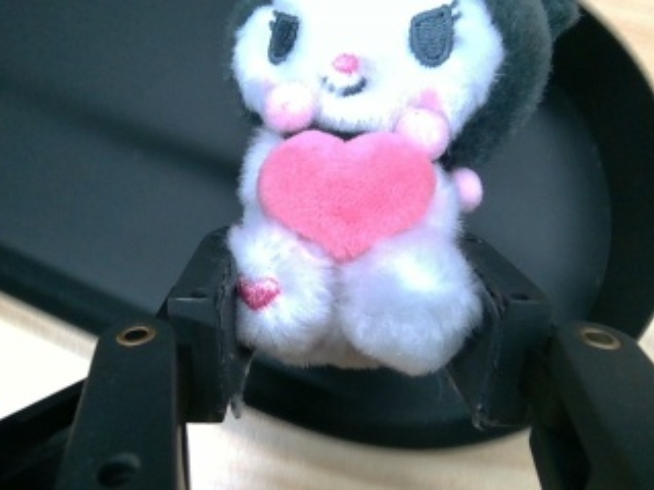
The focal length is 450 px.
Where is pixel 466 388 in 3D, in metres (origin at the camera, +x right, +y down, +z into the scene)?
(0.026, 0.027, 0.085)

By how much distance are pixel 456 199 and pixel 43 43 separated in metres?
0.178

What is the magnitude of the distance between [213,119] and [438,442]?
131 millimetres

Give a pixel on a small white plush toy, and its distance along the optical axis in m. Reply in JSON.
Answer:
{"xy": [350, 194], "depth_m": 0.073}

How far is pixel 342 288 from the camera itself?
2.97 inches

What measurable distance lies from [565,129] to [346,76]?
0.116 metres

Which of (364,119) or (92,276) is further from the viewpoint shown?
(92,276)

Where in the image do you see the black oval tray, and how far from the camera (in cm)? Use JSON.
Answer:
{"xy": [25, 123], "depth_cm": 16.3}

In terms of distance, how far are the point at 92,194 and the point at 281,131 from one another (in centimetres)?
10.7

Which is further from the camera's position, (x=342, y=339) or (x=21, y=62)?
(x=21, y=62)

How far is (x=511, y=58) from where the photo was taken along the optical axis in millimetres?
76

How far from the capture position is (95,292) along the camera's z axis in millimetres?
147

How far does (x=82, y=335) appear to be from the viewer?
14.5 cm

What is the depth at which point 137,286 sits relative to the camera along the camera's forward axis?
0.486 ft

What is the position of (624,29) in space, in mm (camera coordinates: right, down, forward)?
(112, -81, 172)

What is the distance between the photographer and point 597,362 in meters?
0.065

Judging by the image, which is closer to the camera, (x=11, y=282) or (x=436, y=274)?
(x=436, y=274)

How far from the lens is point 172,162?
0.159m

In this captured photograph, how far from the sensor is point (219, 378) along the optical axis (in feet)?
0.247
